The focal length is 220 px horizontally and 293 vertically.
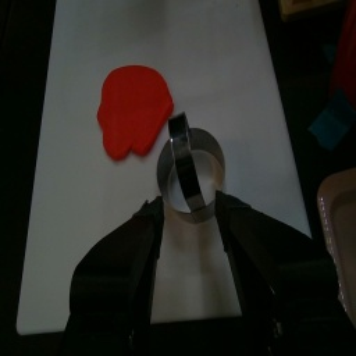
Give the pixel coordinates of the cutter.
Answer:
(194, 178)

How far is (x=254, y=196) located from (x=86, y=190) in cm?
16.9

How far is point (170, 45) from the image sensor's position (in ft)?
0.860

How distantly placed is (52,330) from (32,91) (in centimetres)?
23.5

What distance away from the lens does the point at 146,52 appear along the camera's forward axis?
10.54 inches

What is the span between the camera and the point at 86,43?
11.70 inches

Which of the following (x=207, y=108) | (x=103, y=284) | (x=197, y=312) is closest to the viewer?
(x=103, y=284)

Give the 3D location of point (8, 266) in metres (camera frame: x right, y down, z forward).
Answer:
(-0.180, 0.071, 0.230)

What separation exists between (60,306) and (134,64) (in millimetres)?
212

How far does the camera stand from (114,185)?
224 millimetres

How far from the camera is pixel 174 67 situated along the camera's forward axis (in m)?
0.252

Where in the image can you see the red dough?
[137,112]

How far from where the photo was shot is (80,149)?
24.8cm

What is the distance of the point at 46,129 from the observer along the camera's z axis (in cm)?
27.0

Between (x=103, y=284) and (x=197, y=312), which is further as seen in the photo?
(x=197, y=312)

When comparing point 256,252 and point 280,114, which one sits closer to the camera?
point 256,252

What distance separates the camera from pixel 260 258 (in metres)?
0.083

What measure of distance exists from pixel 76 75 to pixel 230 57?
0.195 metres

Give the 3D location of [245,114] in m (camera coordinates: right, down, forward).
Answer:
(0.067, -0.047, 0.216)

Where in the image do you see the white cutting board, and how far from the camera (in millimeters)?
[59,245], 219 millimeters
